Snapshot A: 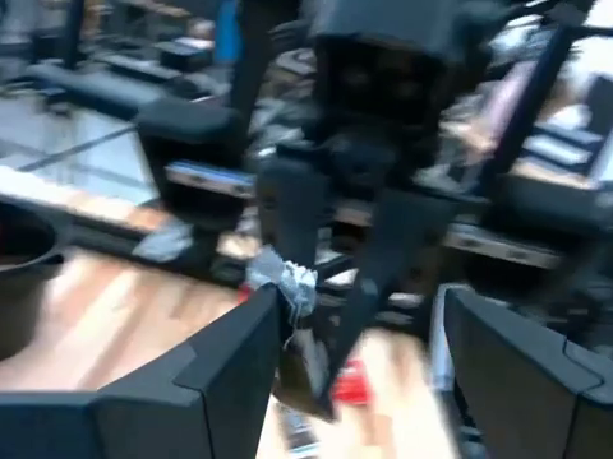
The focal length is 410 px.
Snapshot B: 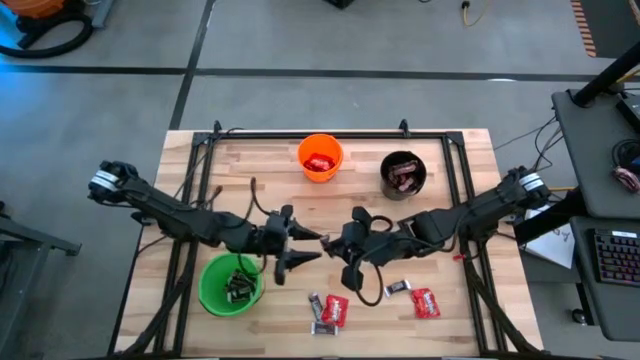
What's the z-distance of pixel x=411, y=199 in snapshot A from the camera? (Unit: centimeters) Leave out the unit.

14.6

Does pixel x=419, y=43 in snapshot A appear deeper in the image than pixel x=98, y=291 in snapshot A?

no

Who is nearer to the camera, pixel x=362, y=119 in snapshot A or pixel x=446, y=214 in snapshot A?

pixel x=446, y=214 in snapshot A

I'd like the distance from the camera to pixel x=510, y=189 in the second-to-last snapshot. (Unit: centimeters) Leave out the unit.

15.7

